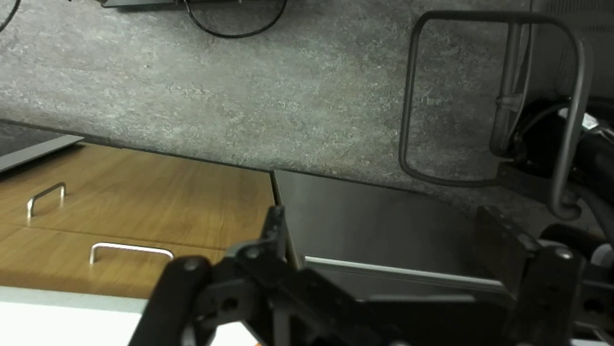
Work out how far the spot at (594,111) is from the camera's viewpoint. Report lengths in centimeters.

Somewhere near 71.7cm.

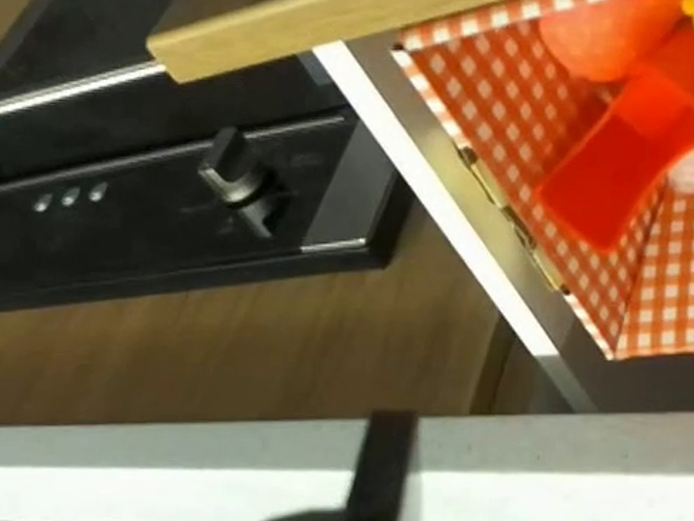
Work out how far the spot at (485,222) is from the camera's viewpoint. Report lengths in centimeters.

Somewhere near 41.5cm.

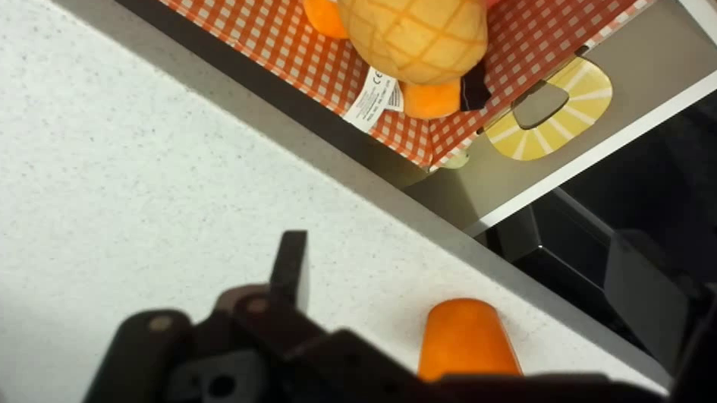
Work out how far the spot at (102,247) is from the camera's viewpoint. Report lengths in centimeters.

Somewhere near 36.2cm.

